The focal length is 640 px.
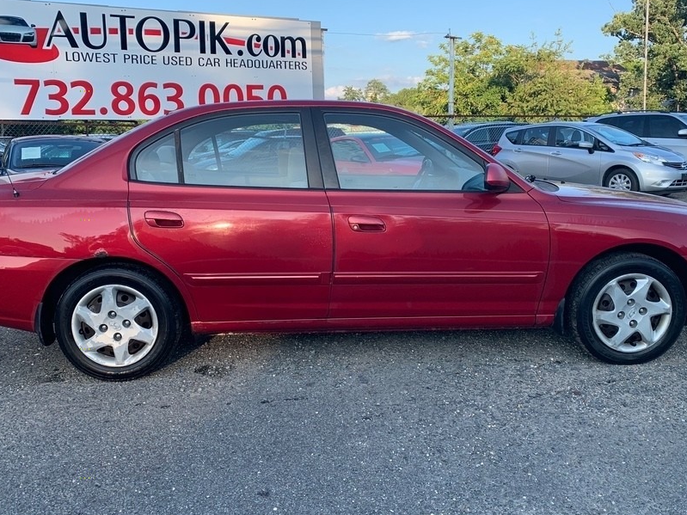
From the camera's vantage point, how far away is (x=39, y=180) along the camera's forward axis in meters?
3.72

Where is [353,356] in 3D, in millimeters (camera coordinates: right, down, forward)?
(66, 629, 4095)

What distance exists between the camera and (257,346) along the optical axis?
429 cm

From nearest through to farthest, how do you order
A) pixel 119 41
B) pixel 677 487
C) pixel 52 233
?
1. pixel 677 487
2. pixel 52 233
3. pixel 119 41

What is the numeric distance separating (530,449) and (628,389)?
986mm

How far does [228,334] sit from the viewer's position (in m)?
4.34

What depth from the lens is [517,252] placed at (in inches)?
147

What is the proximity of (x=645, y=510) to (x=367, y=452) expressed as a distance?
1.16 metres

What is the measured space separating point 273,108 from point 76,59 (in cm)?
734

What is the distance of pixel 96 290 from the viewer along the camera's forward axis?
361 cm

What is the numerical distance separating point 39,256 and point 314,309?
1539 mm

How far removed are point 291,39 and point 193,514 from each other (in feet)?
32.5

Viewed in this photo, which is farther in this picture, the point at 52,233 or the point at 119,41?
the point at 119,41

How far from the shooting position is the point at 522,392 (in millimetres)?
3568

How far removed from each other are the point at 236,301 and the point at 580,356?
2193 millimetres

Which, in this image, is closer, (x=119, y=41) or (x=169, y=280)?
(x=169, y=280)

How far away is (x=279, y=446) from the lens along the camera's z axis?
3.01 metres

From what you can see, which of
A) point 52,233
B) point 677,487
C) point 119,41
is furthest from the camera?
point 119,41

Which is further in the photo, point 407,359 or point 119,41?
point 119,41

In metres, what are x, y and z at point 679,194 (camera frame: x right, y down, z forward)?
(6.99, -1.31, 13.27)

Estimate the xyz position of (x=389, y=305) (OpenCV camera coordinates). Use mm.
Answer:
(268, 283, 3778)

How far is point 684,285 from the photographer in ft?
13.1

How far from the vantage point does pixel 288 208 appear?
142 inches
